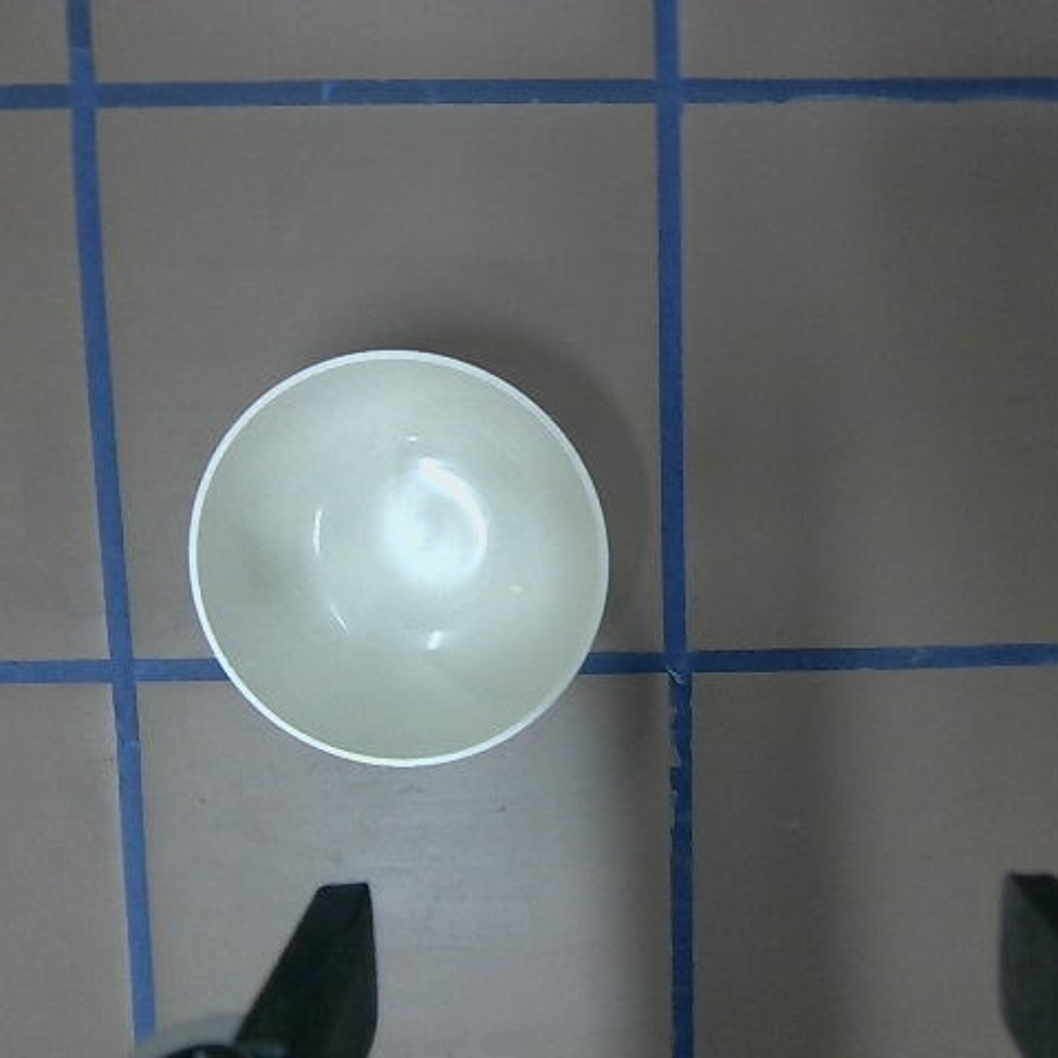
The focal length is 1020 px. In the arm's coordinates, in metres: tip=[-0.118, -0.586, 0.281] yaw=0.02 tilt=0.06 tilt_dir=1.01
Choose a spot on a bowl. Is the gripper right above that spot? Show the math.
Bowl: pixel (402, 549)
Spot straight below the gripper: (613, 623)
Offset right in the picture ≈ -0.090 m
Offset up in the picture ≈ 0.035 m
Picture right, in the arm's axes = (cos(yaw), sin(yaw)) = (cos(0.02), sin(0.02)) = (1.000, 0.020)
Picture up, in the arm's axes = (-sin(yaw), cos(yaw)) = (-0.020, 1.000)
Move = offset right × picture right + offset up × picture up = -0.090 × (1.000, 0.020) + 0.035 × (-0.020, 1.000) = (-0.091, 0.033) m
Goal = tip + move = (-0.118, -0.586) + (-0.091, 0.033) = (-0.209, -0.553) m
Length of the move = √((-0.091)² + 0.033²) = 0.097 m
Lined up (within 0.02 m)? 0.097 ≥ 0.02, so no
